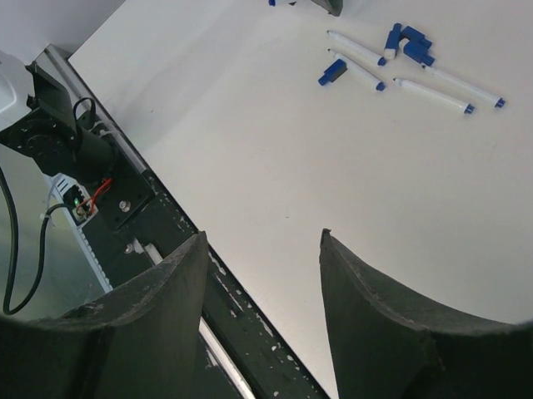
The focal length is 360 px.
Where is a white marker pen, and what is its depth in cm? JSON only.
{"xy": [407, 85], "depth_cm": 37.1}
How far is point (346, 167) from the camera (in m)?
0.370
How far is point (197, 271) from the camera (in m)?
0.124
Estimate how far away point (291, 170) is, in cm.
39.1
